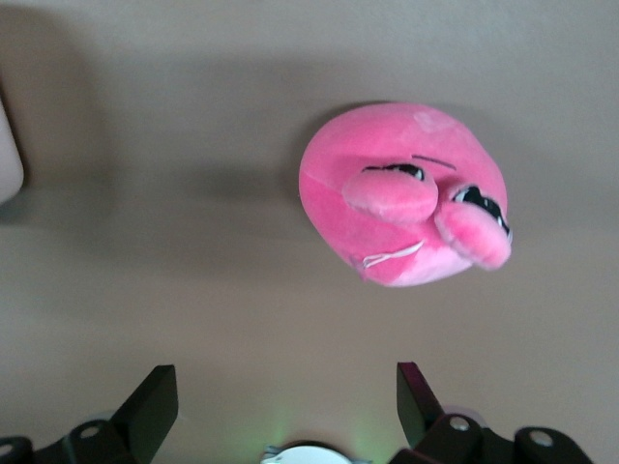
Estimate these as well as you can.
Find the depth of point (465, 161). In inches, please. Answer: 11.3 inches
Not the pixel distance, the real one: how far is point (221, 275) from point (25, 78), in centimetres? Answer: 30.8 centimetres
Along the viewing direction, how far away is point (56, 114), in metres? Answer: 0.420 metres
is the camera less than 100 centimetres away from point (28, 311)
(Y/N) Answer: Y
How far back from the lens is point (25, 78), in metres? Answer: 0.405 metres
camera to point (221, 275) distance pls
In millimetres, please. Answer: 494 millimetres
